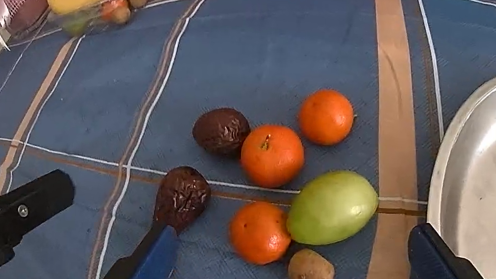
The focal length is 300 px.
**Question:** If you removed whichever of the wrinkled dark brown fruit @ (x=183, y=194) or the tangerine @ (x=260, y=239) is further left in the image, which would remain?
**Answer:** the tangerine

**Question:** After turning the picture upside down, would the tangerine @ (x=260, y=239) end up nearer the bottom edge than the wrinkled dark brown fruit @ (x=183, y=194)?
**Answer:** no

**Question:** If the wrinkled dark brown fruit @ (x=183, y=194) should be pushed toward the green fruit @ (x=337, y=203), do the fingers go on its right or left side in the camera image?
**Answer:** left

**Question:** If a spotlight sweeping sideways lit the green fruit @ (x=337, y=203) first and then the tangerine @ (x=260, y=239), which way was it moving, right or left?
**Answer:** left

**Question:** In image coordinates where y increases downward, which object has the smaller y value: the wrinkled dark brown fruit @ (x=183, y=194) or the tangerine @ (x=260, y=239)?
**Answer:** the wrinkled dark brown fruit

